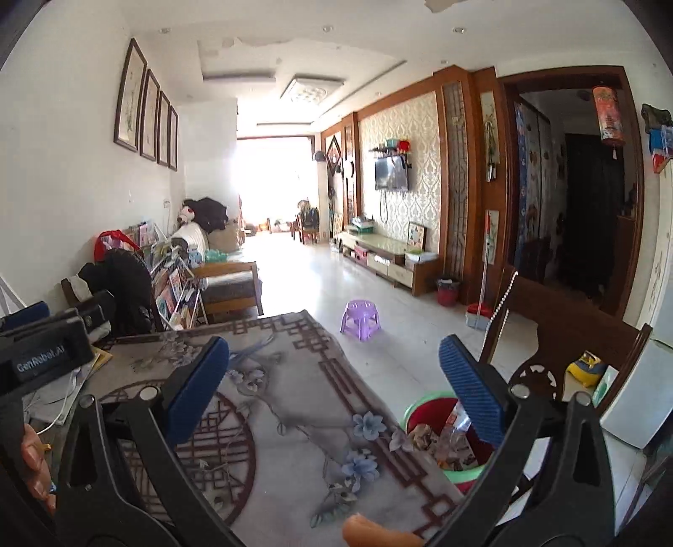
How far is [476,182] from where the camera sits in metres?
1.96

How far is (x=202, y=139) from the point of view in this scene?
115.94 inches

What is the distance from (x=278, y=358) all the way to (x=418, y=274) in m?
2.22

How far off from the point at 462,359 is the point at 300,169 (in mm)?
5543

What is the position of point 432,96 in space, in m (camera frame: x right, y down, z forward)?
(1.066, -1.821, 2.244)

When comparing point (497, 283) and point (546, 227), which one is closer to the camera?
point (497, 283)

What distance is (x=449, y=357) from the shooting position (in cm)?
10.1

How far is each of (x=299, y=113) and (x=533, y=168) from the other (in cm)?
359.3

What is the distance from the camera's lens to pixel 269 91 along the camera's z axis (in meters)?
2.73

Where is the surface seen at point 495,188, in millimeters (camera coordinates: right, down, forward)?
(1378, -649, 1847)

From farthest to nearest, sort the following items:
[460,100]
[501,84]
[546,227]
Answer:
[546,227], [460,100], [501,84]

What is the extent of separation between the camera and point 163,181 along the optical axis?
82.36 inches

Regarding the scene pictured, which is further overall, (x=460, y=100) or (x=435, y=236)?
(x=435, y=236)

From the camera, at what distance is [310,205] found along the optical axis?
5217 mm

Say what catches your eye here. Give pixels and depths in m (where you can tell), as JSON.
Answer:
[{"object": "trash", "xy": [452, 440], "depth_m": 0.468}, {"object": "purple stool", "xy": [361, 317], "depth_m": 1.925}, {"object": "wooden chair", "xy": [581, 333]}]

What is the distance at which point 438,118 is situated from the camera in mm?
2212

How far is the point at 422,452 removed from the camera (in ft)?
1.02

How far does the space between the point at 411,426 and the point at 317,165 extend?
5049 millimetres
